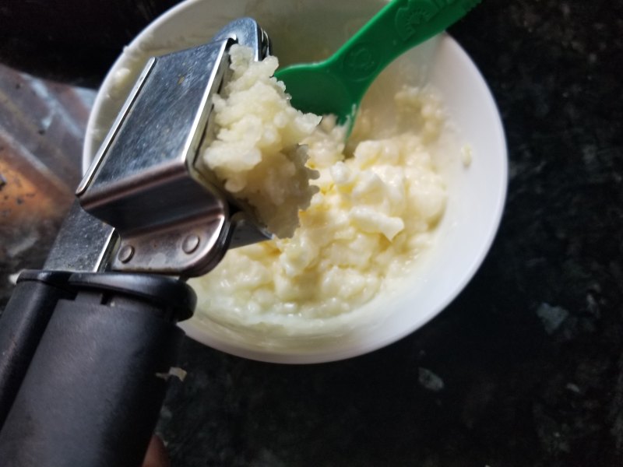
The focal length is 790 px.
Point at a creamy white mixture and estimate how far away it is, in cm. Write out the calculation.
Position in the image: (335, 220)
Endpoints: (230, 330), (435, 99)
Apparent size = √((435 − 230)² + (330 − 99)²) = 309 px
Physical size ≈ 10.0 cm
Distance = focal length × physical size ÷ apparent size = 790 × 10.0 ÷ 309 = 25.6 cm
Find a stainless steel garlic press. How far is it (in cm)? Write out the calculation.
Position in the image: (162, 174)
Endpoints: (120, 270), (237, 20)
Apparent size = √((237 − 120)² + (270 − 20)²) = 276 px
Physical size ≈ 6.6 cm
Distance = focal length × physical size ÷ apparent size = 790 × 6.6 ÷ 276 = 18.9 cm
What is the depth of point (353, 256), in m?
0.254
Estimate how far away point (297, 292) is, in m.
0.251
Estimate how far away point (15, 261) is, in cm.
27.7
